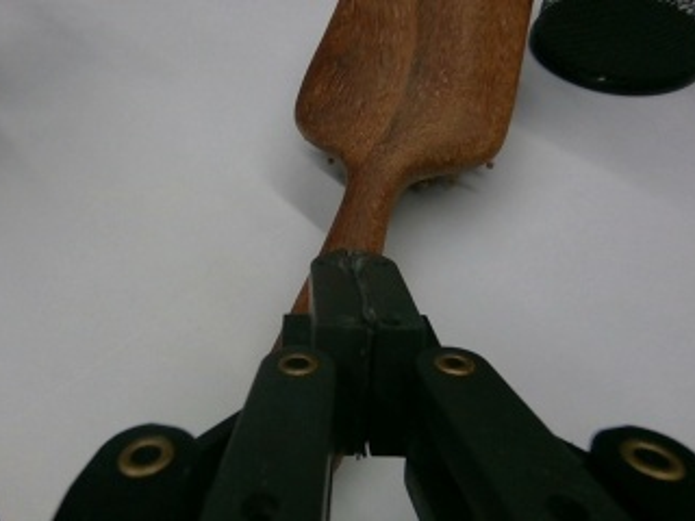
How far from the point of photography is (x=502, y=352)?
0.159 metres

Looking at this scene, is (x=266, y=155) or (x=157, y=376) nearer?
(x=157, y=376)

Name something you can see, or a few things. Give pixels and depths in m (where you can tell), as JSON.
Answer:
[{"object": "mesh cup", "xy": [633, 37]}, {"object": "brush handle", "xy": [372, 205], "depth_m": 0.157}]

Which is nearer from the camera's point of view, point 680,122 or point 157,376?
point 157,376

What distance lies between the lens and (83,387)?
153 mm

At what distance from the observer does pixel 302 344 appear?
0.080 m

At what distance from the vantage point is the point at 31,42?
0.902ft

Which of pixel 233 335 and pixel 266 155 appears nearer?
pixel 233 335

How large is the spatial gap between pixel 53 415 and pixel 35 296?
51mm

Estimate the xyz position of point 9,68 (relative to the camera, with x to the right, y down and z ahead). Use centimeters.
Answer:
(-19.8, -11.3, 26.0)

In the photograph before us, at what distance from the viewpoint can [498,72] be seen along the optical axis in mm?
180

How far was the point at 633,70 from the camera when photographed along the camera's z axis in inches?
8.95

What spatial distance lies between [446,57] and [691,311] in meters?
0.122

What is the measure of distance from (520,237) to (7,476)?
0.632ft

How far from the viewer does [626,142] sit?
0.699 ft

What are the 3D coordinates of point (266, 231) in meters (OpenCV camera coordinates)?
(-0.033, -0.012, 0.190)

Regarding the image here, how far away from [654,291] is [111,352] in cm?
19.0

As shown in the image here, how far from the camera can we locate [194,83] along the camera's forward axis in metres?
0.247
